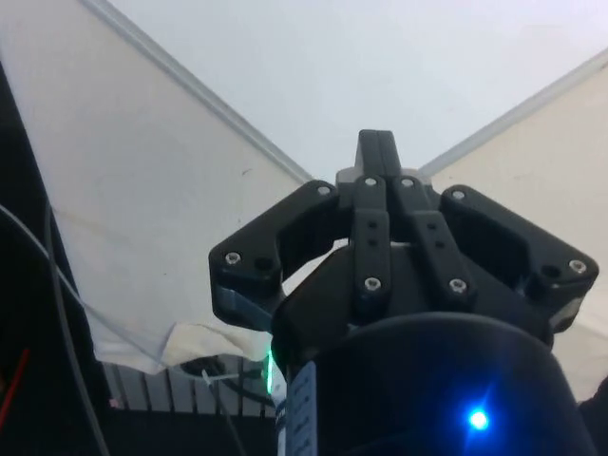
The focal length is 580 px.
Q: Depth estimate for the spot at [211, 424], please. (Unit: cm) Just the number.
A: 102.8
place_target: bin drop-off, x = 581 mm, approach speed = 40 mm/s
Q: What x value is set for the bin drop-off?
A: 581 mm
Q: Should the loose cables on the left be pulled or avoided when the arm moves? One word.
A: Avoided
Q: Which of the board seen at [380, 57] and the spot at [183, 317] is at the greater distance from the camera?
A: spot at [183, 317]
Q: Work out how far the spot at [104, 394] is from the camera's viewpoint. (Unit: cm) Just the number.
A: 96.6
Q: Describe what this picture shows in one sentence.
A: A wrist camera view of a black robot gripper with its fingers closed, in front of large white panels, with some loose cables on the left.
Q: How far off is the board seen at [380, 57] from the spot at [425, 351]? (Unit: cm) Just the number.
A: 45.3
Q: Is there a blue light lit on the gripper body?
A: Yes, it's lit blue.
